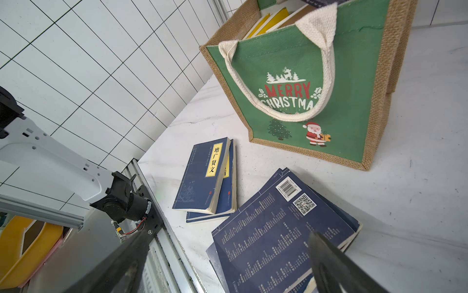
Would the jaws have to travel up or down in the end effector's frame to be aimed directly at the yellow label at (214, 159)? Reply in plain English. In the gripper's frame, pointing straight at the yellow label at (214, 159) requires the gripper to move down.
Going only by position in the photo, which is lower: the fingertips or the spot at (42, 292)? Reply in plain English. In the photo, the spot at (42, 292) appears lower than the fingertips.
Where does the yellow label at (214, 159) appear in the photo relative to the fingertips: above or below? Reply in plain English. In the photo, the yellow label at (214, 159) is above the fingertips.
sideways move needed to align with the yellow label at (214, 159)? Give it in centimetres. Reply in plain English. The horizontal offset in the image from the tool tip to the yellow label at (214, 159) is 3.7 cm left.
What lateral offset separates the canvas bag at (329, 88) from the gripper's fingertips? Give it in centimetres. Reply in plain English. Measured left/right from the fingertips, the canvas bag at (329, 88) sits 12.2 cm right.
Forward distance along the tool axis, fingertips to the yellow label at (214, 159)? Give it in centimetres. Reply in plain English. The approach-axis offset between the TCP and the yellow label at (214, 159) is 30.5 cm.
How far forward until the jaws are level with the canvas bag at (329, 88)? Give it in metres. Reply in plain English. In the pointing direction, the distance still to close between the jaws and the canvas bag at (329, 88) is 0.145 m.
